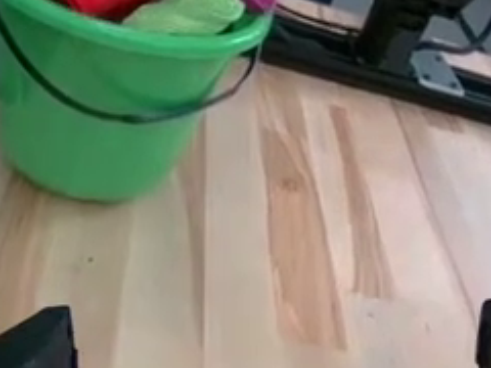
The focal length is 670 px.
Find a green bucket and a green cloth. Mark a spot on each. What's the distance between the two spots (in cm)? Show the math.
Green bucket: at (101, 86), depth: about 32.4 cm
Green cloth: at (201, 7), depth: about 32.4 cm
Offset in the image plane: about 6.2 cm
Depth offset = 32.4 - 32.4 = 0.0 cm
Distance = sqrt(offset in the image plane^2 + depth offset^2) = sqrt(6.2^2 + 0.0^2) = 6.2 cm
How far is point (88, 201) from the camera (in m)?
0.41
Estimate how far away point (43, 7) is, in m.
0.29
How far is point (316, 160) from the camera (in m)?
0.53
